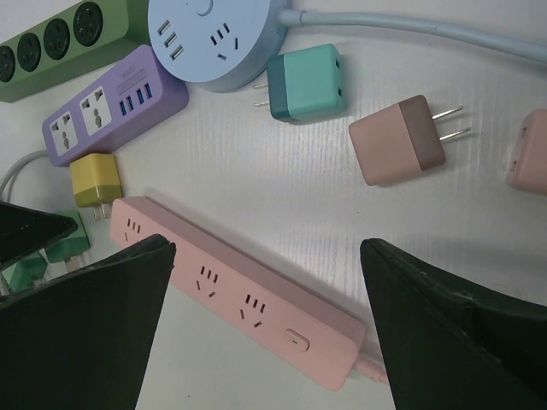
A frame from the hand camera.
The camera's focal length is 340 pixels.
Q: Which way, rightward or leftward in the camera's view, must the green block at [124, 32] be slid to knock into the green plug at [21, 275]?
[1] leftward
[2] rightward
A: 1
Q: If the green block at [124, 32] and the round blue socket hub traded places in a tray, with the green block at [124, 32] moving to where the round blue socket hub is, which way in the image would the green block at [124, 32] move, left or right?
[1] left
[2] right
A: 2
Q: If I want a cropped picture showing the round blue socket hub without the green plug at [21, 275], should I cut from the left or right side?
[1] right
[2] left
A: 2
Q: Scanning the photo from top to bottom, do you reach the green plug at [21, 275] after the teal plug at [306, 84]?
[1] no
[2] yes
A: 2
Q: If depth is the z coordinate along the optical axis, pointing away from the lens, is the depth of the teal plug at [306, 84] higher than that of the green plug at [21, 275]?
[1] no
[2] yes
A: 1
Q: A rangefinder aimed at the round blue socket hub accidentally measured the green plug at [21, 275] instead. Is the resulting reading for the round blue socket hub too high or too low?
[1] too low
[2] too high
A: 2
